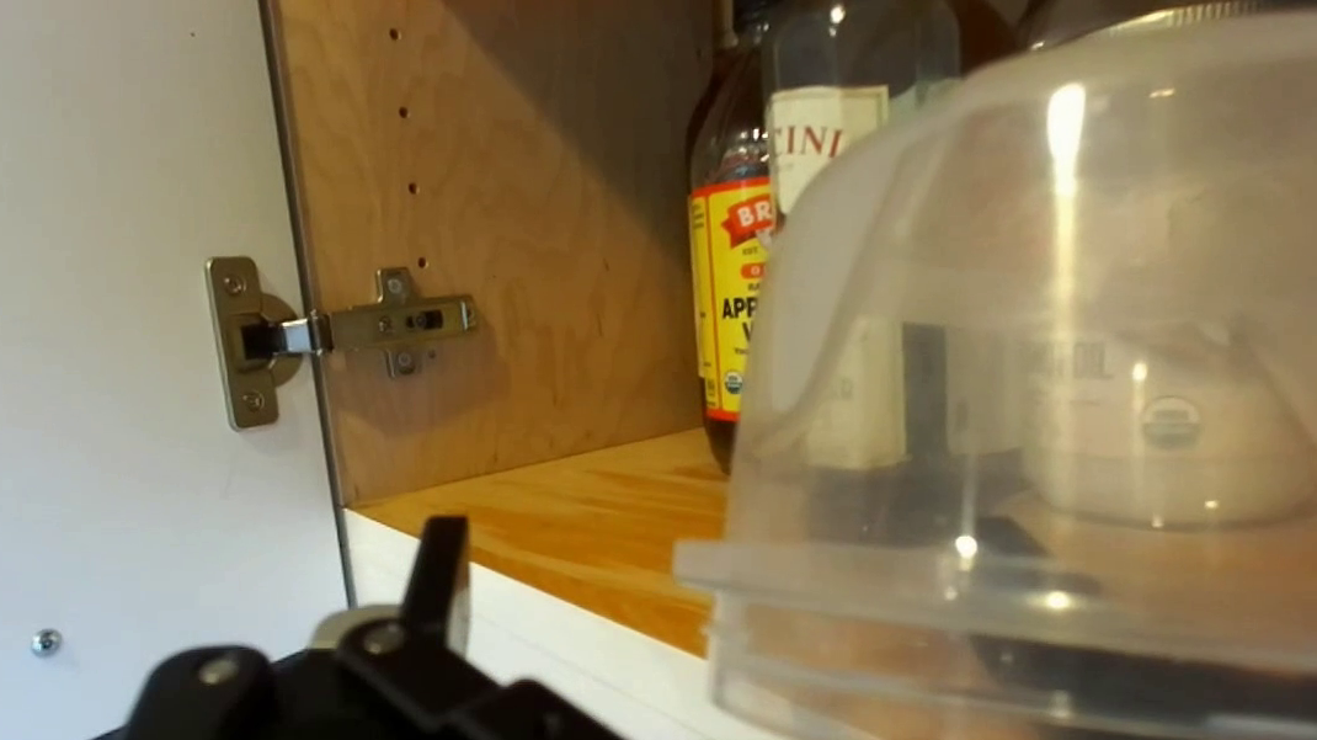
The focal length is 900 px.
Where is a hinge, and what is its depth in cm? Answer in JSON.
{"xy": [268, 336], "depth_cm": 35.5}
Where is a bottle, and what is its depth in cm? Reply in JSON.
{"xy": [728, 161], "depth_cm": 33.9}
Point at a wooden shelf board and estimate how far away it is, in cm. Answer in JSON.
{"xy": [580, 518], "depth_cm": 33.2}
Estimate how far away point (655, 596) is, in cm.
24.1
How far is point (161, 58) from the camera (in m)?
0.323
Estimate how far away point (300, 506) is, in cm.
37.0
